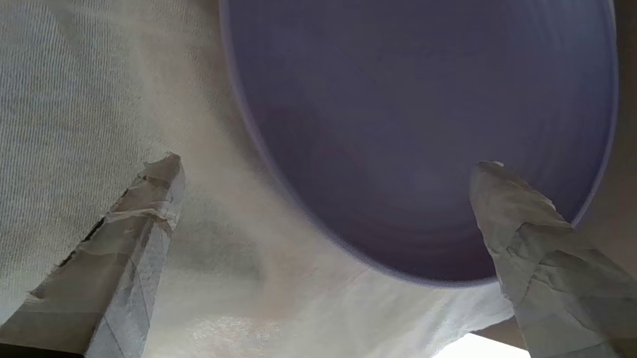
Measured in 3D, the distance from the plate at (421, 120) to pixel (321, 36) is 58 millimeters.
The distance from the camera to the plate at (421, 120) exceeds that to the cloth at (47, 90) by 63 millimeters.
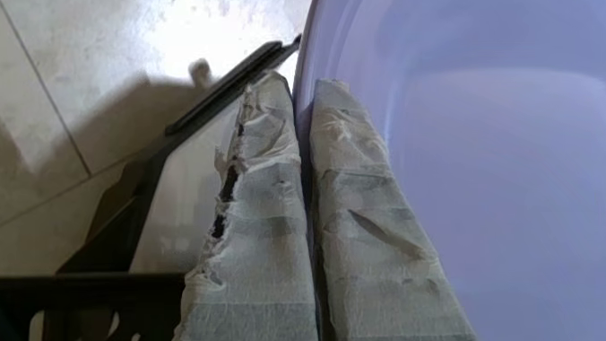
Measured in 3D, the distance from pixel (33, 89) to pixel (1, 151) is 74 millimeters.
